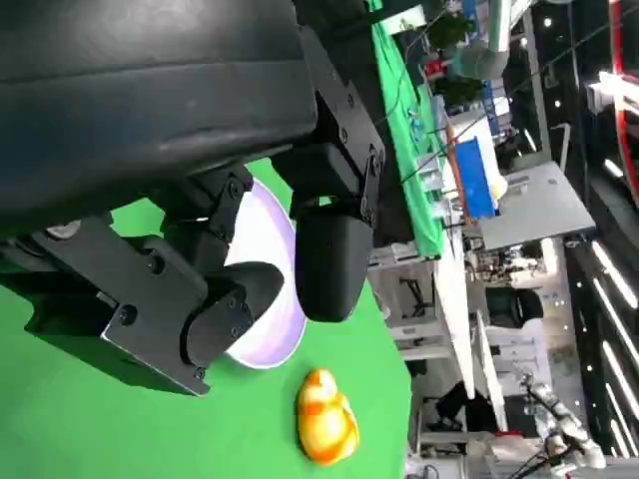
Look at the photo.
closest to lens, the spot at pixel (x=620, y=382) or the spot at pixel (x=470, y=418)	spot at pixel (x=470, y=418)
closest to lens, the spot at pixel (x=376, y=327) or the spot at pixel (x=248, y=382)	spot at pixel (x=248, y=382)
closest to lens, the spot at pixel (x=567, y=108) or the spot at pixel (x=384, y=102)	spot at pixel (x=384, y=102)
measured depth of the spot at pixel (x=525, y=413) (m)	2.68
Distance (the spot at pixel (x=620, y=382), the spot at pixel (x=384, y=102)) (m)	4.88
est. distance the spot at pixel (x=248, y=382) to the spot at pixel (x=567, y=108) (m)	5.27
